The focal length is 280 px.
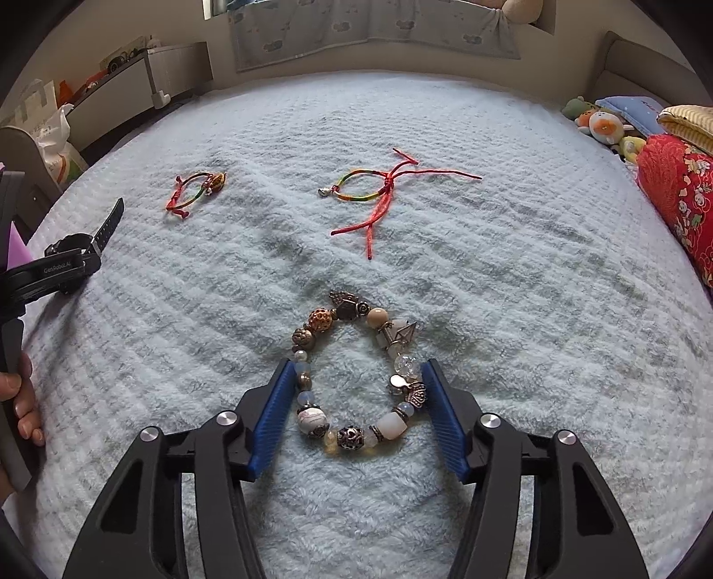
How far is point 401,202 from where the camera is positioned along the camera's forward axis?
18.8cm

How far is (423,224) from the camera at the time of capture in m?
0.173

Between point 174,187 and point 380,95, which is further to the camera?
point 380,95

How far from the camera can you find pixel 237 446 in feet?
0.218

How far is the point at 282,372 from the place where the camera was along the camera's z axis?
4.11 inches

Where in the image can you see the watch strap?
[107, 227]

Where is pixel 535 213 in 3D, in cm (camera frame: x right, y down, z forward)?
(15.4, -7.8, 19.2)

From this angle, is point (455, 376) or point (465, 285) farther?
point (465, 285)

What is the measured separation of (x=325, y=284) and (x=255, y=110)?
480 mm

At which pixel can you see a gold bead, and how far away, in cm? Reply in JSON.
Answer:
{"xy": [216, 182], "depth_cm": 20.9}

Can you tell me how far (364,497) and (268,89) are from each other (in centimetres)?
88.9

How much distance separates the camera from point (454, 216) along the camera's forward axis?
181mm

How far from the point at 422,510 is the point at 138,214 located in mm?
336

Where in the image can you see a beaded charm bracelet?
(357, 379)

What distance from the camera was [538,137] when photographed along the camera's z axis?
1.146 feet

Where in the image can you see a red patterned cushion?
[678, 187]

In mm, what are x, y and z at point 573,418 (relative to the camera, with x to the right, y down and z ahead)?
(105, 56, 94)

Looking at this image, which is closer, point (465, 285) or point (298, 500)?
point (298, 500)

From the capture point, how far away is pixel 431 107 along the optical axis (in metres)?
0.387

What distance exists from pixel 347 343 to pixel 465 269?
0.265ft

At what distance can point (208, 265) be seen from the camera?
0.156m
